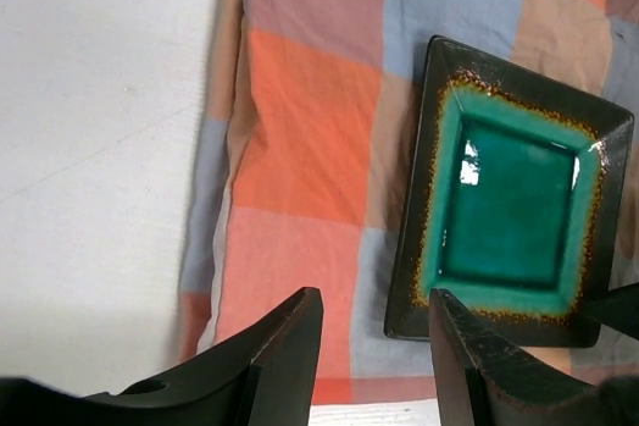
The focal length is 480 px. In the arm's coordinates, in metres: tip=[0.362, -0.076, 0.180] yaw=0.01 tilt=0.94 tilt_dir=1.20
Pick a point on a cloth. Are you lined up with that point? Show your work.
Cloth: pixel (327, 27)
Where the gripper would land if lowered vertically: (267, 263)
Offset right in the image ≈ 0.036 m
Offset up in the image ≈ 0.144 m
Image right, in the arm's axes = (cos(yaw), sin(yaw)) = (cos(0.01), sin(0.01)) = (1.000, 0.010)
Image up, in the arm's axes = (-sin(yaw), cos(yaw)) = (-0.010, 1.000)
Move = offset right * image right + offset up * image up = 0.036 * (1.000, 0.010) + 0.144 * (-0.010, 1.000) = (0.035, 0.144) m
New position = tip + move = (0.362, -0.076) + (0.035, 0.144) = (0.397, 0.068) m
Length of the move = sqrt(0.035^2 + 0.144^2) = 0.148 m
Lined up (within 0.02 m)? 0.148 >= 0.02, so no
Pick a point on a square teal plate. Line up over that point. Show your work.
Square teal plate: pixel (511, 220)
Where the gripper would land if lowered vertically: (267, 263)
Offset right in the image ≈ 0.190 m
Offset up in the image ≈ 0.026 m
Image right, in the arm's axes = (cos(yaw), sin(yaw)) = (cos(0.01), sin(0.01)) = (1.000, 0.010)
Image up, in the arm's axes = (-sin(yaw), cos(yaw)) = (-0.010, 1.000)
Move = offset right * image right + offset up * image up = 0.190 * (1.000, 0.010) + 0.026 * (-0.010, 1.000) = (0.190, 0.028) m
New position = tip + move = (0.362, -0.076) + (0.190, 0.028) = (0.552, -0.048) m
Length of the move = sqrt(0.190^2 + 0.028^2) = 0.192 m
Already lined up (within 0.02 m)? 0.192 >= 0.02, so no
